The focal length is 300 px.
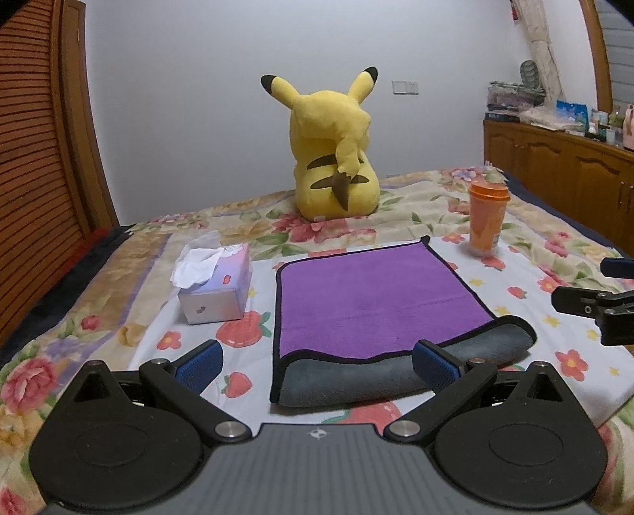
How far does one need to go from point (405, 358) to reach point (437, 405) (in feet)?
0.804

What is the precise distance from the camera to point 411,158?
173.6 cm

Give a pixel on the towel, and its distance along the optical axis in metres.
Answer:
(377,300), 0.418 metres

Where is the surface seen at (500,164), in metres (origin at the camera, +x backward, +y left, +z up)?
(-1.594, -1.194, 0.730)

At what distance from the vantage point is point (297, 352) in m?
0.291

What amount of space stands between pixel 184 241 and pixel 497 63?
2.230 m

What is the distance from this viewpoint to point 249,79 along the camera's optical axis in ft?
4.514

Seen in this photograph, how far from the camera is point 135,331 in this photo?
0.429 m

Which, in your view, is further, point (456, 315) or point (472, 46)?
point (472, 46)

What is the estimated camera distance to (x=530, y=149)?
4.145 ft

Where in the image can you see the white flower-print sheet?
(571,349)

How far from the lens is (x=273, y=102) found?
1470 mm

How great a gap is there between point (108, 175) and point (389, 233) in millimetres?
1842

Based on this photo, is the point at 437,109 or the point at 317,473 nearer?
the point at 317,473

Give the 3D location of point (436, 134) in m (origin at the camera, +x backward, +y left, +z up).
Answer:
(-1.662, -0.759, 0.914)

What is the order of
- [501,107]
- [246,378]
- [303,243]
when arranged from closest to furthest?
[246,378]
[303,243]
[501,107]

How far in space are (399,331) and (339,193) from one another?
45.3 cm

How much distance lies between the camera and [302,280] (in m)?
0.490

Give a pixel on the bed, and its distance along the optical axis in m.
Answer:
(118, 300), 0.496 m

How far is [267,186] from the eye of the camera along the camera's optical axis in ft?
5.614
